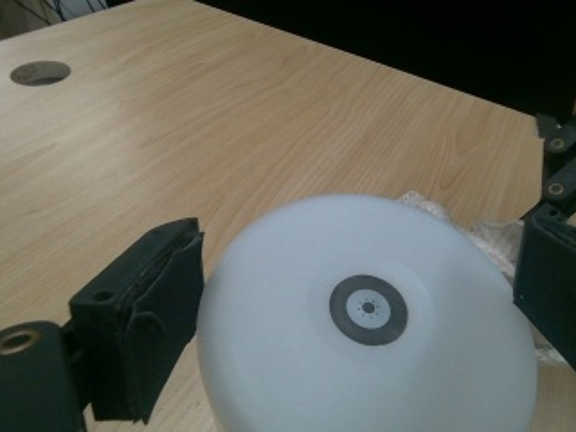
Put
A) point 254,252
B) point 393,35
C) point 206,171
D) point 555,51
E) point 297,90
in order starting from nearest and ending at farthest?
point 254,252 → point 206,171 → point 297,90 → point 555,51 → point 393,35

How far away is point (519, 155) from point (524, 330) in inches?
12.72

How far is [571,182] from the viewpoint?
139 mm

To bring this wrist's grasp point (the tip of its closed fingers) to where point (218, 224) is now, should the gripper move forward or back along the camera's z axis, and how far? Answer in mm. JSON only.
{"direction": "forward", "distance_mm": 158}

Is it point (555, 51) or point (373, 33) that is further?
point (373, 33)

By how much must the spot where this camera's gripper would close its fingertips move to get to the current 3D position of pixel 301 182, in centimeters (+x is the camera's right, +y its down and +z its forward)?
(-0.7, -3.3, 19.1)

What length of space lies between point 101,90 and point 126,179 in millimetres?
131

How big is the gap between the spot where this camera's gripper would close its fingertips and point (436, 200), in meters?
0.212

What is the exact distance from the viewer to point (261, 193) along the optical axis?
0.961 ft

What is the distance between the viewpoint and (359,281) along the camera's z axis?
0.093 m

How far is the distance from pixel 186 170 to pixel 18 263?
0.121 meters

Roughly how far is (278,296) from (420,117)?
33.6 centimetres

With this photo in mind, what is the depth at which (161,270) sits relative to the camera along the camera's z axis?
0.077m

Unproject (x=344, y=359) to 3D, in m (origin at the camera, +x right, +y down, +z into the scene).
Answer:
(0.012, 0.031, 0.084)

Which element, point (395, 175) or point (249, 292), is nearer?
point (249, 292)

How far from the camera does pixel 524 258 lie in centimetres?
8.3

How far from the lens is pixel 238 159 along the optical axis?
1.044 feet

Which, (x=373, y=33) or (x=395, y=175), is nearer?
(x=395, y=175)

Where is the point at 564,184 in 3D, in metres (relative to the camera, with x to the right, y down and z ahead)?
(0.105, -0.012, 0.140)

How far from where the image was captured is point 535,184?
32.1 cm

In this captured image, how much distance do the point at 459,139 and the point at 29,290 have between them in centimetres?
35.4

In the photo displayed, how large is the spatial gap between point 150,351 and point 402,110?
369 mm

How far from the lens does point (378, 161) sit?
12.94 inches

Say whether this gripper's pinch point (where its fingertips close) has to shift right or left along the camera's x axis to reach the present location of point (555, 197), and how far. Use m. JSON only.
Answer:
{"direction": "right", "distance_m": 0.083}

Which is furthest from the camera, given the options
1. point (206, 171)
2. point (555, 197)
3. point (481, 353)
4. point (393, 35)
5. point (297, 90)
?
point (393, 35)

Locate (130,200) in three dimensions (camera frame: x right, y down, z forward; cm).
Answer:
(-10.9, -1.1, 28.0)

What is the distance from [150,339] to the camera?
7.2cm
